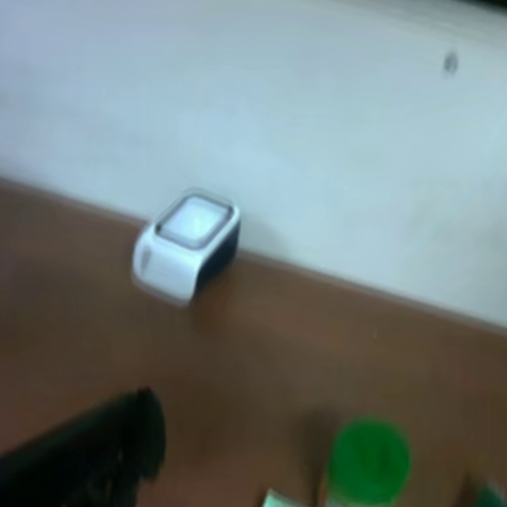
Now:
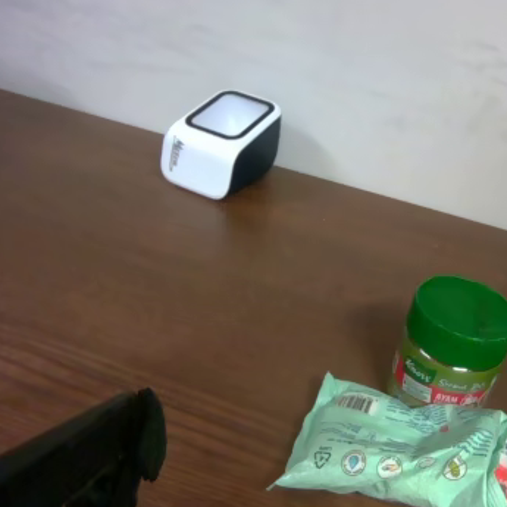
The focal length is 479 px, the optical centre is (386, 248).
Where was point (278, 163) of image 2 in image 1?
[241, 249]
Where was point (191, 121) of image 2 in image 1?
[159, 230]
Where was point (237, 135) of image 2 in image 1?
[200, 245]
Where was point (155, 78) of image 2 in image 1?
[126, 171]
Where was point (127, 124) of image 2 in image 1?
[101, 206]
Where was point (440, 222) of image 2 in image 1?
[382, 306]
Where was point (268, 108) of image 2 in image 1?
[229, 211]
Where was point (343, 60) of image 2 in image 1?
[296, 168]
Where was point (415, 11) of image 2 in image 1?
[358, 133]
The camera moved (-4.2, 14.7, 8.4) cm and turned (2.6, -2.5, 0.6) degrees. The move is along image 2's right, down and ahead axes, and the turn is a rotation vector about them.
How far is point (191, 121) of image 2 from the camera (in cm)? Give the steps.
Same point in image 1: (159, 230)
Lens distortion: small
Corrected for the turn = (159, 230) rotated by (-2.6, 2.5, -0.6) degrees = (184, 254)
Shift in y = 254 - 121 = 133 px
Pixels from centre = 254 - 248 = 6 px
Depth = (focal length * move down - pixels from centre * move ahead) / shift = (479 * 14.7 - 6 * 8.4) / 133 = (7041.3 - 50.4) / 133 = 6990.9 / 133 = 52.6 cm
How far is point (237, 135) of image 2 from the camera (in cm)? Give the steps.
Same point in image 1: (200, 245)
Lens distortion: small
Corrected for the turn = (200, 245) rotated by (-2.6, 2.5, -0.6) degrees = (224, 268)
Shift in y = 268 - 135 = 133 px
Pixels from centre = 268 - 248 = 20 px
Depth = (focal length * move down - pixels from centre * move ahead) / shift = (479 * 14.7 - 20 * 8.4) / 133 = (7041.3 - 168) / 133 = 6873.3 / 133 = 51.7 cm
